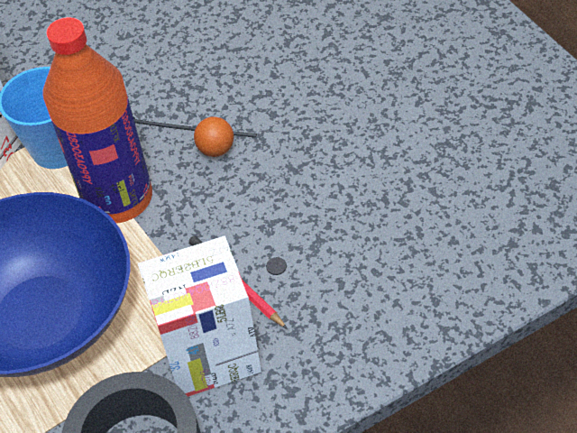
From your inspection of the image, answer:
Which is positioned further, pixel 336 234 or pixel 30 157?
pixel 30 157

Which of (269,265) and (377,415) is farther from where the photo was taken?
(269,265)

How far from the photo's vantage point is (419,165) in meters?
1.00

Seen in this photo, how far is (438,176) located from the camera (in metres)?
0.99

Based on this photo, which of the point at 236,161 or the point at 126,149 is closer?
the point at 126,149

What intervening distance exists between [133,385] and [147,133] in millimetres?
321

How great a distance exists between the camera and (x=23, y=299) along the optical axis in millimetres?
926

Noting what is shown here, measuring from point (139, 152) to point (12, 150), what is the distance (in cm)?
17.3

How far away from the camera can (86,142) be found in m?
0.89

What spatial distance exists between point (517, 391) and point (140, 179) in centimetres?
99.7

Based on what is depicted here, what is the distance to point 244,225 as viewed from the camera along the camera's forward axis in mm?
969

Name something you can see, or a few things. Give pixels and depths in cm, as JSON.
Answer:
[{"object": "bottle", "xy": [95, 124], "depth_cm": 86.9}, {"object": "box", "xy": [202, 316], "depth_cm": 77.5}]

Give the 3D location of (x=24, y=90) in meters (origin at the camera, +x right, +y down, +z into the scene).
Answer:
(-0.261, -0.124, 1.009)

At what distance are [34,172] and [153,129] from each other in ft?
0.42

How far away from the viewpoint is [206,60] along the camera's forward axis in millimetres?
1109

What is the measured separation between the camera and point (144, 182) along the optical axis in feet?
3.17

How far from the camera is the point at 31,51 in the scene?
1.14 m

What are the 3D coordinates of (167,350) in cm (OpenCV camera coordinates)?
(-9.4, 10.4, 79.5)
